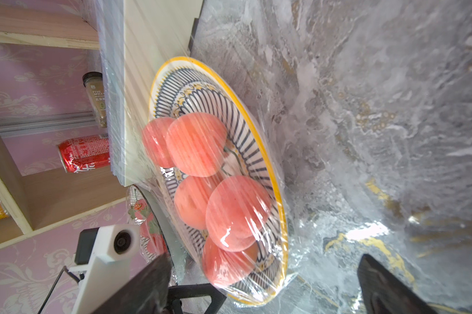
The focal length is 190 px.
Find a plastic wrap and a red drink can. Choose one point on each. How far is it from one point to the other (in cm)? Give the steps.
Plastic wrap: pixel (239, 213), depth ≈ 12.5 cm
Red drink can: pixel (85, 155), depth ≈ 38.5 cm
Offset across the image ≈ 34.2 cm
Depth offset = 38.5 − 12.5 = 26.0 cm
Distance = √(offset across the image² + depth offset²) = √(34.2² + 26.0²) = 43.0 cm
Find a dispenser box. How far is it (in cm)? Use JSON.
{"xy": [159, 48], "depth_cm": 16.7}
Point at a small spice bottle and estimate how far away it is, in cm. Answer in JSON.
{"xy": [97, 103], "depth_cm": 39.7}
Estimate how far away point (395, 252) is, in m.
0.11
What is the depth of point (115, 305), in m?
0.07
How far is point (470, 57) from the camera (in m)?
0.07
